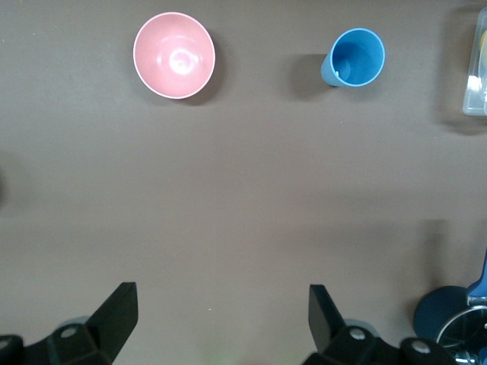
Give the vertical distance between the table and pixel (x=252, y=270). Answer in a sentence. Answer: It's 0.0 cm up.
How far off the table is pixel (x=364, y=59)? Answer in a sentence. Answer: It's 5.3 cm up.
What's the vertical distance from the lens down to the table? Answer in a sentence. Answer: It's 57.5 cm up.
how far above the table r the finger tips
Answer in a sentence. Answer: The drop is 42.5 cm.
